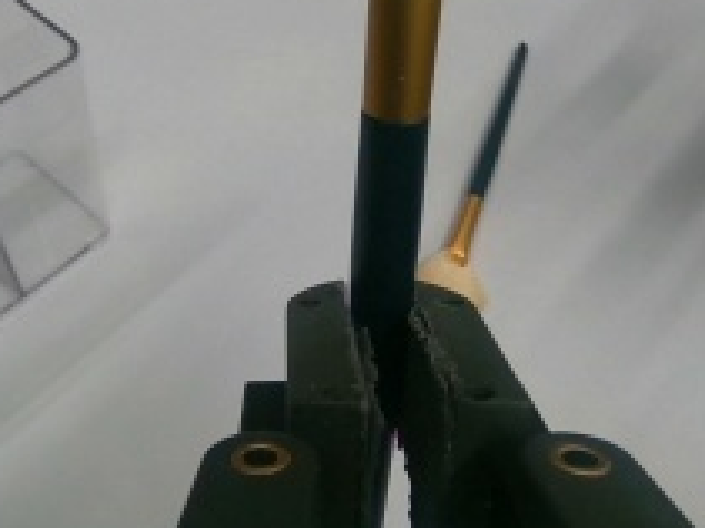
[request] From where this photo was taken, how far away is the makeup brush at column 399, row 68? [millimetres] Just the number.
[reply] 87
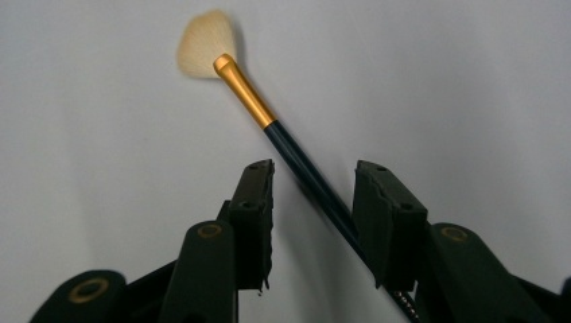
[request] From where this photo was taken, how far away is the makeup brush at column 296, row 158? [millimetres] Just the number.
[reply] 114
